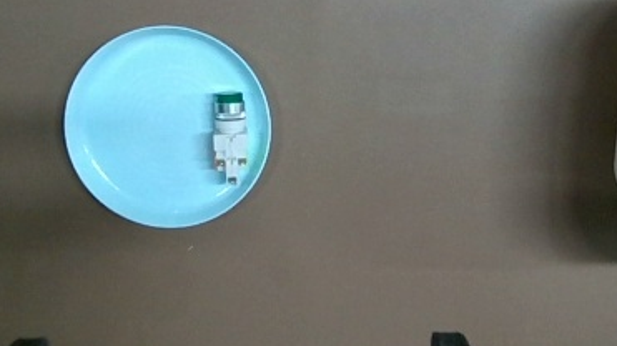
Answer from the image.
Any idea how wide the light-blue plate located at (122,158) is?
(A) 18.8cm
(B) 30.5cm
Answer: (A) 18.8cm
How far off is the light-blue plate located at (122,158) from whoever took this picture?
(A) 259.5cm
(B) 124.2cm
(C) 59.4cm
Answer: (C) 59.4cm
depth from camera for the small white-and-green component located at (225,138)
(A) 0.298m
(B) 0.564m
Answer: (B) 0.564m
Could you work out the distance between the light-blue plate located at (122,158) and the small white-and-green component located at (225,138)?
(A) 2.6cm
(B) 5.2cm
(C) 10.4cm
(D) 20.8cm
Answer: (C) 10.4cm
